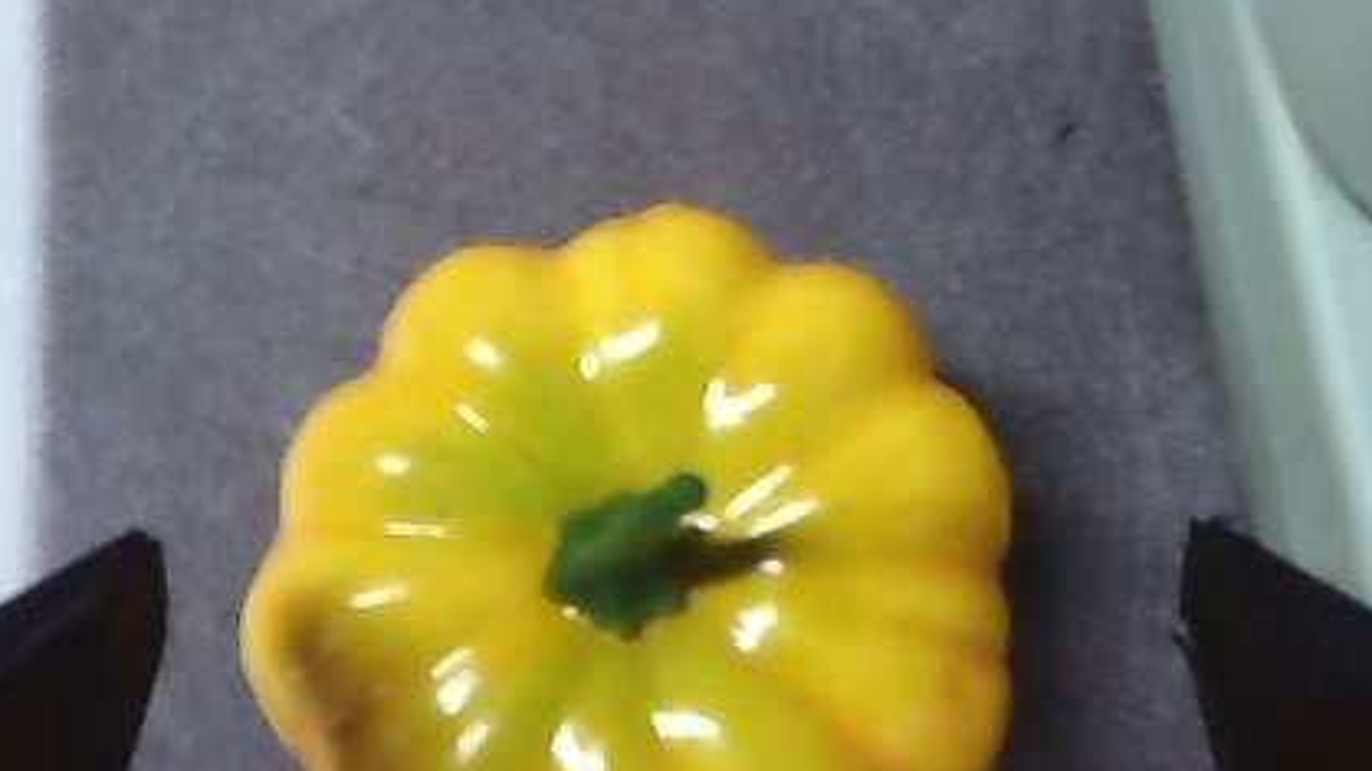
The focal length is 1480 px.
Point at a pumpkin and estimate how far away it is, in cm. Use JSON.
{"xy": [631, 588], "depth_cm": 13.3}
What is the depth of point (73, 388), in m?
0.199
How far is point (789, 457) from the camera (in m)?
0.141
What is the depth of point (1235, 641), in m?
0.109
